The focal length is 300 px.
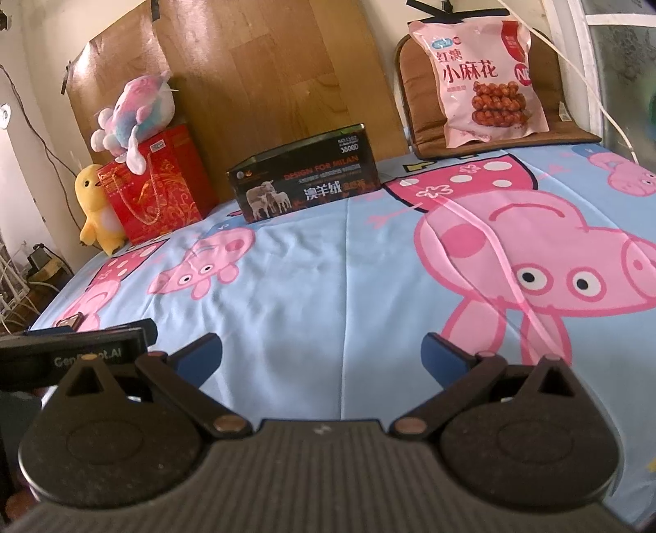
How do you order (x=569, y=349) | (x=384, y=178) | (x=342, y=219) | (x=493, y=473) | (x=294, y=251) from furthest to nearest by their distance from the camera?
1. (x=384, y=178)
2. (x=342, y=219)
3. (x=294, y=251)
4. (x=569, y=349)
5. (x=493, y=473)

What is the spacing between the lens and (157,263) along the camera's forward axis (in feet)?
1.381

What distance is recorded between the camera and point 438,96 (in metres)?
0.434

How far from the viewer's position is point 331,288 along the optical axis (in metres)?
0.238

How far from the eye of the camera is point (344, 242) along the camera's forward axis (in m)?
0.292

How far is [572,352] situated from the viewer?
120 millimetres

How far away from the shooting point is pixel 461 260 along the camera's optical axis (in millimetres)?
214

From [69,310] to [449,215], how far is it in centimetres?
60.3

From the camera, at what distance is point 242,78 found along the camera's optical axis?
0.498 metres

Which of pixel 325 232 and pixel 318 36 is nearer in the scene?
pixel 325 232

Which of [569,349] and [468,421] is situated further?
[569,349]

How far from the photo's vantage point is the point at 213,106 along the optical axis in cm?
53.6

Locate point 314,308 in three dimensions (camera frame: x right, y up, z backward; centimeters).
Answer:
(-0.4, -3.5, -22.5)

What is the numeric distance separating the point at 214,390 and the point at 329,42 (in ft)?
1.808

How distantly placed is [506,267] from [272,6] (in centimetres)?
56.5

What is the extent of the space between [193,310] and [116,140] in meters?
0.441

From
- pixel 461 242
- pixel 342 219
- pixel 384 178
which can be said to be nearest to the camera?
pixel 461 242

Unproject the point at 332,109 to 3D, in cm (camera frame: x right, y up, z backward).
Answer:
(2.5, 28.9, -52.7)

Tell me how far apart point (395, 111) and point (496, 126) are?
0.645 feet

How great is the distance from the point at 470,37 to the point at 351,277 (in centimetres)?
44.5

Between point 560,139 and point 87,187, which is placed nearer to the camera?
point 560,139

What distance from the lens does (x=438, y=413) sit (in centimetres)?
5.7

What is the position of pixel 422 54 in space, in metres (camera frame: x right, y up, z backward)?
(0.185, 0.374, -0.435)
